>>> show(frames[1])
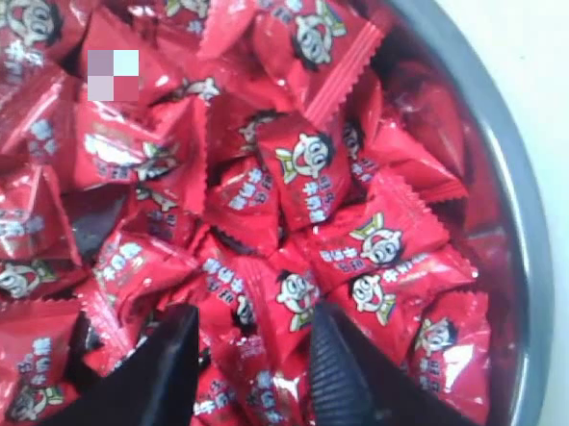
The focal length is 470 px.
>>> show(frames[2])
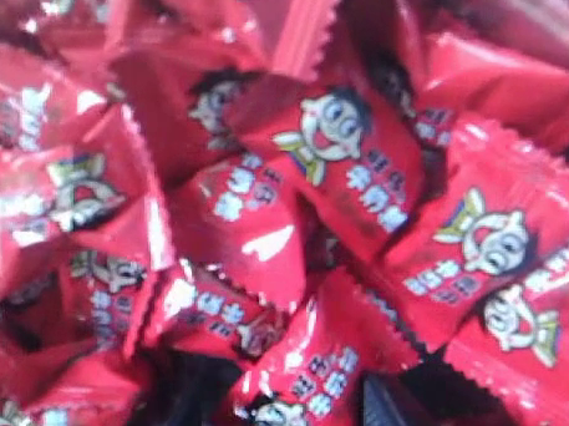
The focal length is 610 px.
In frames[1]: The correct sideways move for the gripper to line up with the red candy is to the right.
